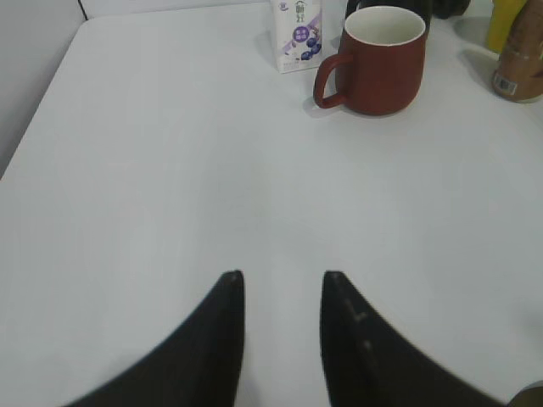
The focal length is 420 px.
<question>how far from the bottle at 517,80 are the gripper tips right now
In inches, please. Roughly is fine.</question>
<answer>17 in</answer>
